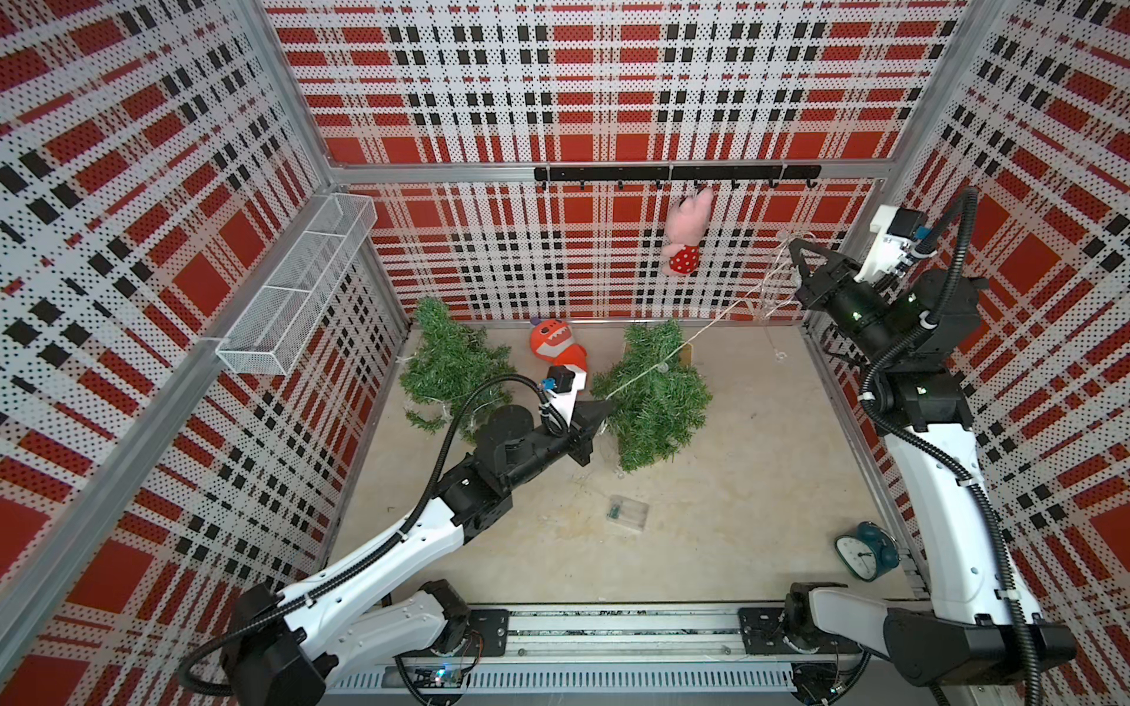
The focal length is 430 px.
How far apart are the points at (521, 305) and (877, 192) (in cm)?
91.5
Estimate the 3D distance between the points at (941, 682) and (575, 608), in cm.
53.2
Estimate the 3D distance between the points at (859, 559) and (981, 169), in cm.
71.5
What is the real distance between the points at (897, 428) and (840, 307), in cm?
16.0
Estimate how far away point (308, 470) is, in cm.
86.1
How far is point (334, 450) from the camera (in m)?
0.952
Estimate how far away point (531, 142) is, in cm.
88.4
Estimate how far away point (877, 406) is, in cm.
46.5
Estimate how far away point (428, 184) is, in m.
0.951
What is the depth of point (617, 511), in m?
0.881
